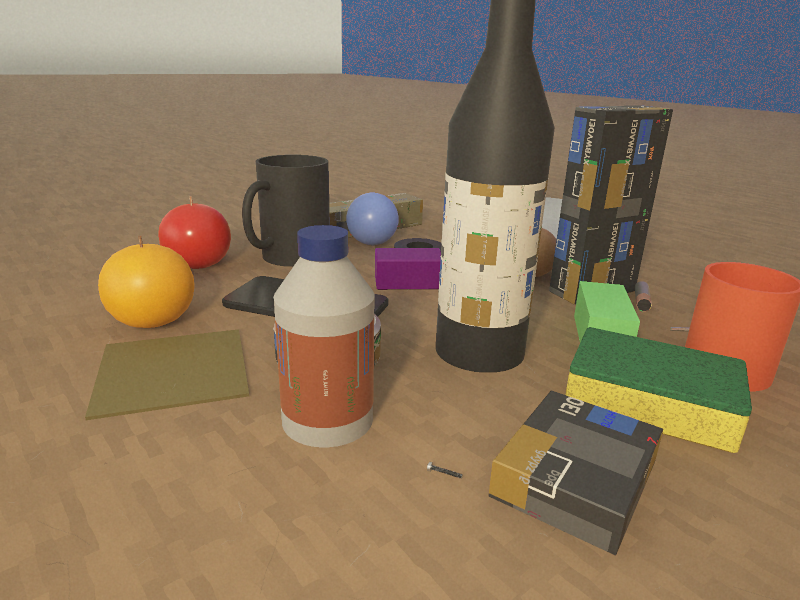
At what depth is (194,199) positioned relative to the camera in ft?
3.063

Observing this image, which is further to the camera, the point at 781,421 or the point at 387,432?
the point at 781,421

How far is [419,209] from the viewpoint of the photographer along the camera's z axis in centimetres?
82.3

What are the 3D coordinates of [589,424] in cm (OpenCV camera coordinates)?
(11.6, 7.6, 35.1)

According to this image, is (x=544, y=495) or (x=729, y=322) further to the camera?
(x=729, y=322)

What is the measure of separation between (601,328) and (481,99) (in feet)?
0.699

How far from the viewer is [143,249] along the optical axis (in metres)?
0.488

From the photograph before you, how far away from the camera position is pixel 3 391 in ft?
1.356

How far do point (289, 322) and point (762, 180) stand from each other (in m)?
1.241

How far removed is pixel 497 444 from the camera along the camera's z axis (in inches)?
14.70

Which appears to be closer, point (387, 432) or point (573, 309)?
point (387, 432)

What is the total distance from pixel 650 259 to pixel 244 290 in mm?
497

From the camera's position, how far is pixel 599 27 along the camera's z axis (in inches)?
135.51

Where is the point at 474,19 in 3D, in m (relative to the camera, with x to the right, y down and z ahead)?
(0.539, -2.030, 4.141)

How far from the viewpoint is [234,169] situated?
1165mm

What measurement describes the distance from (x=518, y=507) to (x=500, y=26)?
30.3cm

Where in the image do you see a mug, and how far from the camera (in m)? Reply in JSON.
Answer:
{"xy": [745, 316], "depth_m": 0.421}

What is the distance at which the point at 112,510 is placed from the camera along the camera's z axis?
0.312m
